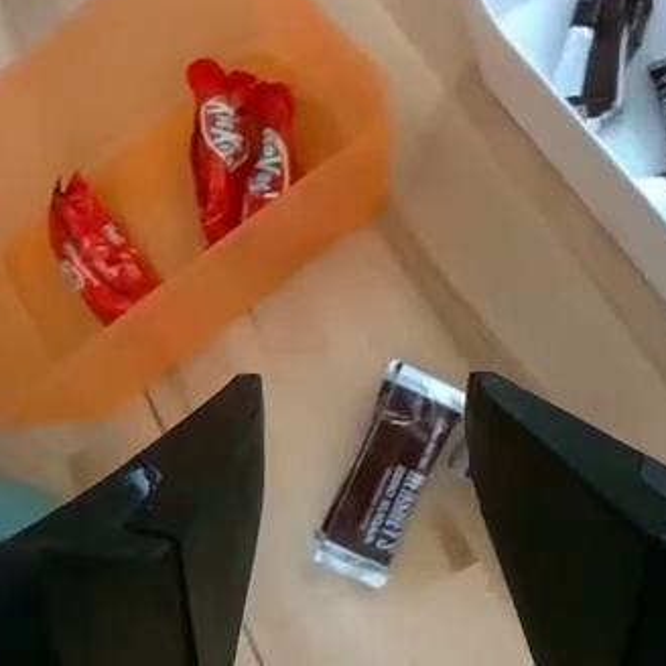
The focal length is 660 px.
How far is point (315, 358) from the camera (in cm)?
26.2
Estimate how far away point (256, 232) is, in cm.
21.9
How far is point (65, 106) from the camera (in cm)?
28.1
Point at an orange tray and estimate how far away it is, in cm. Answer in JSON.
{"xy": [86, 108], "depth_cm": 28.7}
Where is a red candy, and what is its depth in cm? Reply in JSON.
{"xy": [226, 135], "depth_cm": 27.1}
